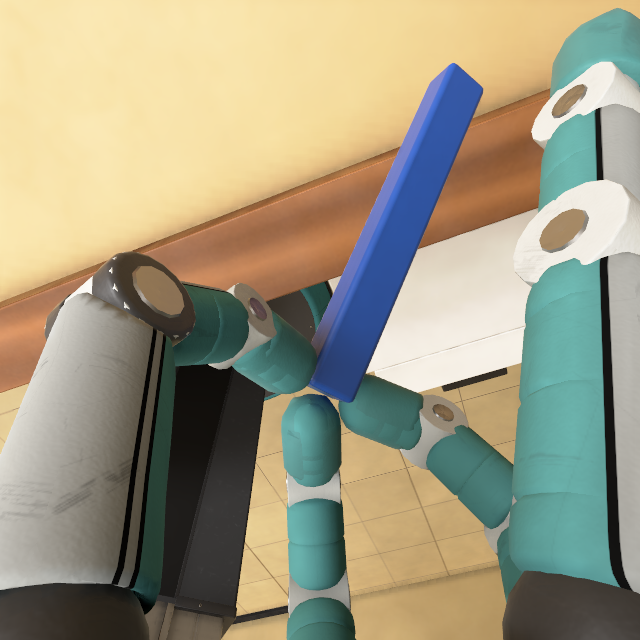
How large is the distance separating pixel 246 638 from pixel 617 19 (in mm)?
3062

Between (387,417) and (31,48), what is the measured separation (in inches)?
12.16

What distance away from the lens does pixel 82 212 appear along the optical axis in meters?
0.312

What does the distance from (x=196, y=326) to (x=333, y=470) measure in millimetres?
71

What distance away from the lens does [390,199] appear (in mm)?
132

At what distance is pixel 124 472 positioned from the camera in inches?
1.87

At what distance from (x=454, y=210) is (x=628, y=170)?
0.246 meters

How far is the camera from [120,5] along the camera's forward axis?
24.9 centimetres

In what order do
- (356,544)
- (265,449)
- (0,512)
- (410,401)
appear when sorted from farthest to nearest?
(356,544) → (265,449) → (410,401) → (0,512)

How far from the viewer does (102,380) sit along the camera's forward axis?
0.177ft

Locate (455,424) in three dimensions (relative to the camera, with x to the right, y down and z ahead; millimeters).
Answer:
(39, 30, 122)

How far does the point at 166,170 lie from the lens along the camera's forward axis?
29.8cm

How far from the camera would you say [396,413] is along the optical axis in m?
0.122

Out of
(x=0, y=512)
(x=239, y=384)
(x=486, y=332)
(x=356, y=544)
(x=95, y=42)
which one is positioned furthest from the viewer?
(x=356, y=544)

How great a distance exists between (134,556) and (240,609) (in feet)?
9.791

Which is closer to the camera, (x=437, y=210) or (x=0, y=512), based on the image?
(x=0, y=512)

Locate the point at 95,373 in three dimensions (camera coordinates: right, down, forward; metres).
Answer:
(-0.029, 0.007, 0.054)

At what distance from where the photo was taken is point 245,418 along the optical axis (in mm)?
1005

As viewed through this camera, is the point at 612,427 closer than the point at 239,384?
Yes

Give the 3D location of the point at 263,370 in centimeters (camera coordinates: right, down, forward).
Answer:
(-1.4, 1.3, 10.8)

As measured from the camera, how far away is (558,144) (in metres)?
0.073

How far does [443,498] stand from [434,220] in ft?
6.454
